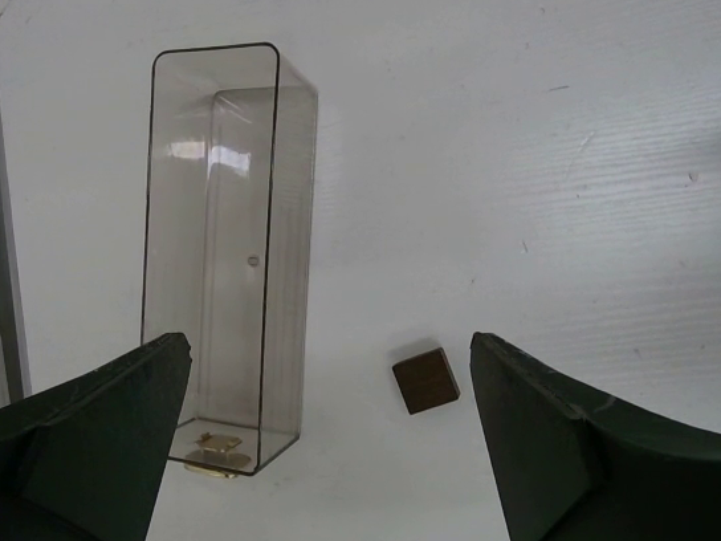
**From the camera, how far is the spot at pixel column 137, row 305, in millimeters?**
361 mm.

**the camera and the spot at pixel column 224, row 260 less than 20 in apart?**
Yes.

